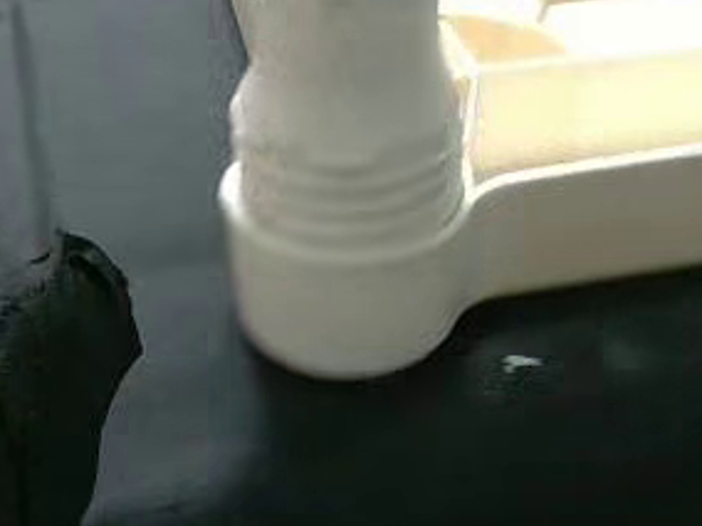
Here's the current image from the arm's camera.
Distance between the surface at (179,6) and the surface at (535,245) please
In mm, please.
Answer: 216
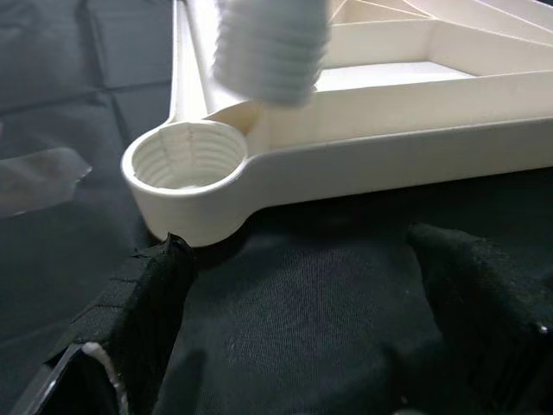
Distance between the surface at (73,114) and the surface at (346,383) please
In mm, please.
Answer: 244
